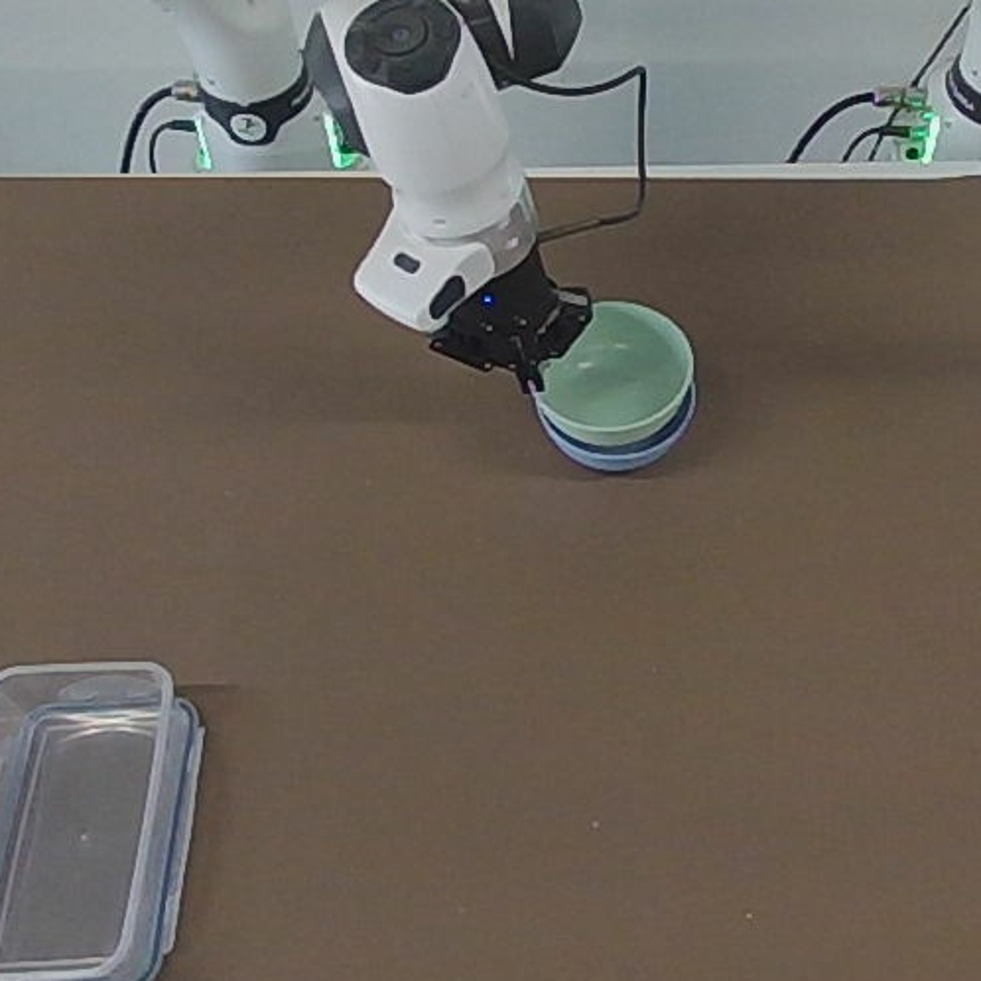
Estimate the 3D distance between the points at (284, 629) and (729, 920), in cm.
40.2
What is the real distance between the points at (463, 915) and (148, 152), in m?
1.00
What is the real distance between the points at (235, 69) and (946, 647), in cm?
88.5
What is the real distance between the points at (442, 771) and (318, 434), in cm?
32.5
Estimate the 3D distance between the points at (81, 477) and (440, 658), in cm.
35.6
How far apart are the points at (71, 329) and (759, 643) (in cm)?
69.1
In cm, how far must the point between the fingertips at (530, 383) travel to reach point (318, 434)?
20.8
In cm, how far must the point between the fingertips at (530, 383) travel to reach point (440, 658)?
23.0
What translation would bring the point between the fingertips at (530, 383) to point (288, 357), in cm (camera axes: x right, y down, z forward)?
-23.2, -2.6, 11.9
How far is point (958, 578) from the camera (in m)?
0.99
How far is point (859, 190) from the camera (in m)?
1.25
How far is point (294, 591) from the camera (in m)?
0.97
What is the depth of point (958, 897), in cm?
84.3
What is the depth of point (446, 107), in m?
0.70
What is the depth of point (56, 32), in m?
1.81
